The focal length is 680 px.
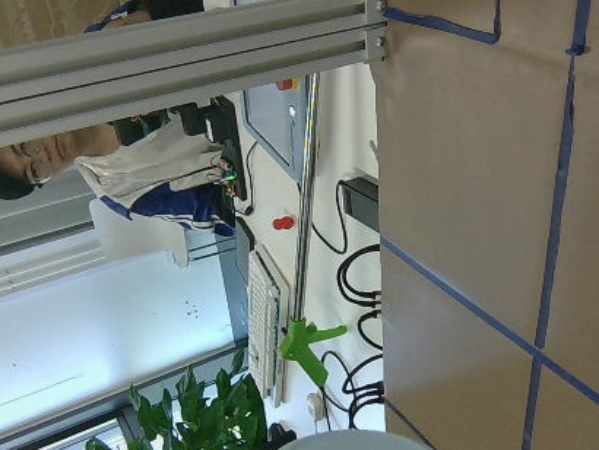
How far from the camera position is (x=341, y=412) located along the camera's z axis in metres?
1.222

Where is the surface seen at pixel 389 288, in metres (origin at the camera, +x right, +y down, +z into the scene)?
(0.102, 0.072, 0.766)

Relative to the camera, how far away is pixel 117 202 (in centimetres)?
167.1

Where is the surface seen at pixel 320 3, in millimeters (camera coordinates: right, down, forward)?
(18, -182, 575)

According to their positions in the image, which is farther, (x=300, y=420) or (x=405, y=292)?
(x=300, y=420)

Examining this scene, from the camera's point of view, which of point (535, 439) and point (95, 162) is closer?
point (535, 439)

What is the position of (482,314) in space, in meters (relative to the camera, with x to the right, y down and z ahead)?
(0.170, 0.083, 0.621)

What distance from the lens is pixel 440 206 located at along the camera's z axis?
2.066 ft

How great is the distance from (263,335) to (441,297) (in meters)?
0.786

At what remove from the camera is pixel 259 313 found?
1.390m

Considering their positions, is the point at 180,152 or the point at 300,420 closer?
the point at 300,420

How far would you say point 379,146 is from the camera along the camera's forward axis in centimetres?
69.3

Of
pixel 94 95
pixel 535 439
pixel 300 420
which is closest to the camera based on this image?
pixel 94 95

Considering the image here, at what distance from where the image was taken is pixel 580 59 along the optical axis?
0.440m

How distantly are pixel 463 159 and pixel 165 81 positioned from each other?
0.252 metres

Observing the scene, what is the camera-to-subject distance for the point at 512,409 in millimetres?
618

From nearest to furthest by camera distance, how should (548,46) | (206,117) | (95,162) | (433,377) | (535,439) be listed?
(548,46), (535,439), (433,377), (206,117), (95,162)

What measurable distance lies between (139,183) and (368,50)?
112.3 centimetres

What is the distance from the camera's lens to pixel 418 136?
62.8 cm

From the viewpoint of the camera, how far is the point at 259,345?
4.801 feet

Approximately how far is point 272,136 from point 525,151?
59.0cm

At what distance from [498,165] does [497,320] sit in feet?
0.483

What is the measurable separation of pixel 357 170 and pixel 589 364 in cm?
45.2
